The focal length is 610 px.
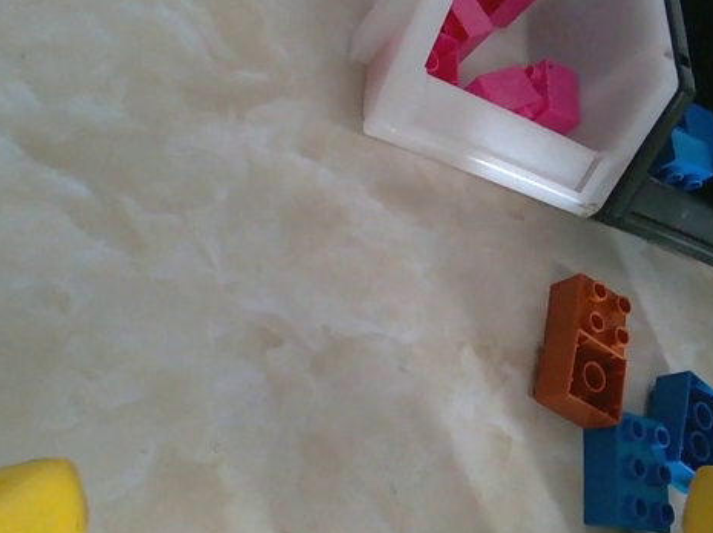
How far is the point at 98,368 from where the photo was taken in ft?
0.603

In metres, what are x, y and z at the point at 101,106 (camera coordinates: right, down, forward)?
(-0.088, -0.055, 0.212)

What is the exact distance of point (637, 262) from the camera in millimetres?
328

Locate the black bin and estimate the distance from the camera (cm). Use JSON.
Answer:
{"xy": [689, 227], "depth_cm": 30.0}

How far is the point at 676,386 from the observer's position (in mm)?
283

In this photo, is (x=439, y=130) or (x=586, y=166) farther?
(x=586, y=166)

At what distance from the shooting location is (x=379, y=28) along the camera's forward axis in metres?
0.252

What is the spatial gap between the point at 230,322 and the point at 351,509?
0.076 meters

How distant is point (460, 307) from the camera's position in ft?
0.846

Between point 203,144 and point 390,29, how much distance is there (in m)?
0.088

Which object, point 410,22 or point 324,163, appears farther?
point 324,163

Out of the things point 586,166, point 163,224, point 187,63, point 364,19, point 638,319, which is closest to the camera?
point 163,224

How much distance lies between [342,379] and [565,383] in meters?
0.095

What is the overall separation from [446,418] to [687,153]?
18.2 centimetres

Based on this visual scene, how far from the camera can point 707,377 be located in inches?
12.80

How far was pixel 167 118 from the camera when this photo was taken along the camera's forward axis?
0.222m

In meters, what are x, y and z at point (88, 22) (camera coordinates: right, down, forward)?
(-0.096, -0.088, 0.220)

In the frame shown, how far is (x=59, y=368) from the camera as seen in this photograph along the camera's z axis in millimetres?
179
